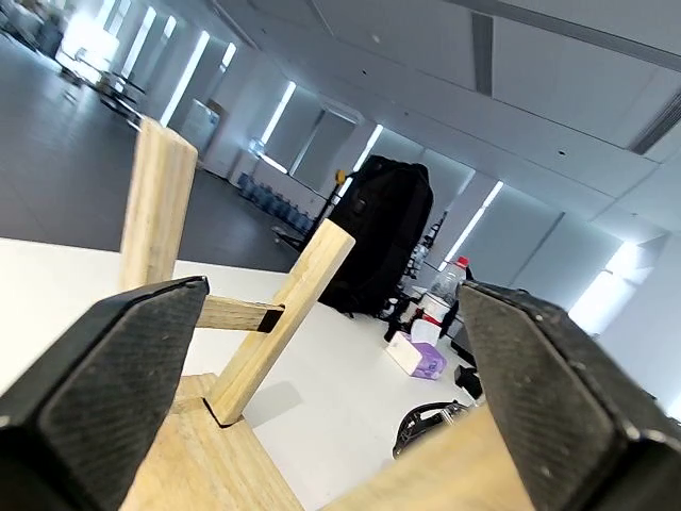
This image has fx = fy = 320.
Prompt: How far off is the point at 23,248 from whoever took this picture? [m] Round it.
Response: 0.38 metres

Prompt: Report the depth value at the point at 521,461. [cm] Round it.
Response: 6 centimetres

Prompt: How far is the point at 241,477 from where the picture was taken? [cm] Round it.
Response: 26 centimetres

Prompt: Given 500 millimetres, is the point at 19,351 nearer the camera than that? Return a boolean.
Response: true

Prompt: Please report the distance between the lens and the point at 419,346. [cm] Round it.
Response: 81 centimetres

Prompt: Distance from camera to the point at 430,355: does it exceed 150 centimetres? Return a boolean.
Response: false

